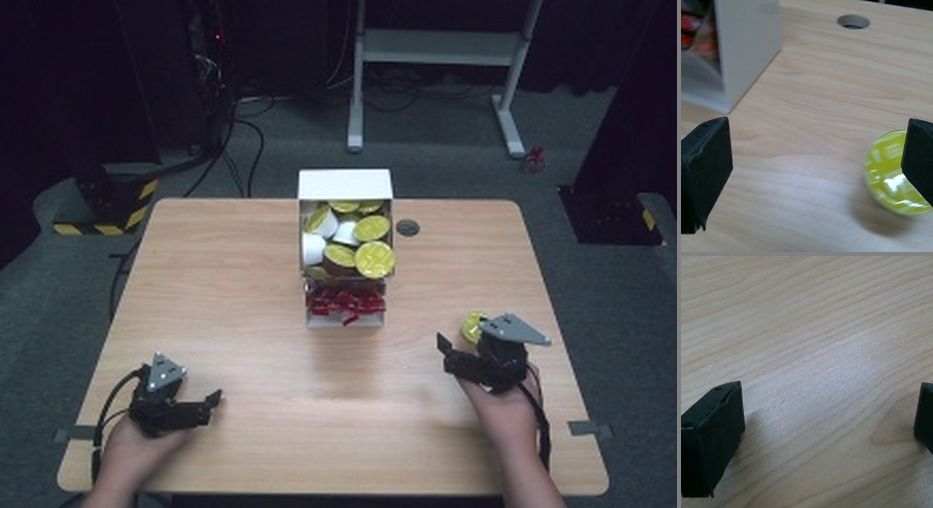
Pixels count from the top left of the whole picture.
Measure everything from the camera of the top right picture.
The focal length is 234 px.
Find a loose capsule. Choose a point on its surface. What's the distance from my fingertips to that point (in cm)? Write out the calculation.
Where the fingertips would meet: at (815, 136), depth ≈ 11.2 cm
Loose capsule: at (886, 174), depth ≈ 14.5 cm
Forward = object depth - fingertip depth = 14.5 - 11.2 = 3.3 cm
Right of the fingertips ≈ 4.7 cm
Down from the fingertips ≈ 2.5 cm
Distance = √(forward² + right² + down²) = √(3.3² + 4.7² + 2.5²) = 6.3 cm
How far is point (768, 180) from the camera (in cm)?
18.1
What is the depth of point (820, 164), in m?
0.191
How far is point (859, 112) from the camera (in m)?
0.229
